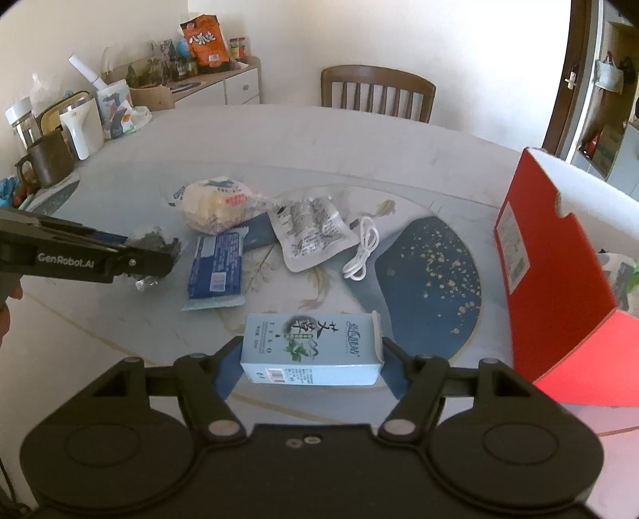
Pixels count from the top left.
Report the depth value at the white kettle at pixel (82, 128). Reply in plain English.
0.423 m or so.

What depth does the camera see the pale-blue tea carton at pixel (314, 349) at? Reply in plain English.
That's 0.127 m.

Estimate the real-world distance between the white kettle at pixel (82, 128) and the pale-blue tea carton at pixel (314, 349). Reply in plain English.
About 0.655 m apart.

which of the printed silver pouch at pixel (316, 230) and the box at pixel (555, 276) does the camera see from farther away
Reply in plain English.
The printed silver pouch, it's more distant.

Which is closer: the blue snack bar at pixel (218, 266), the spot at pixel (163, 58)? Reply in plain English.
The closer one is the blue snack bar at pixel (218, 266).

Give me the range from the camera to the spot at pixel (171, 306). Reply in plain English.
Around 0.228 m.

Out of the spot at pixel (316, 403) and the spot at pixel (367, 375), which one is the farther away? Reply in plain English.
The spot at pixel (316, 403) lies farther out.

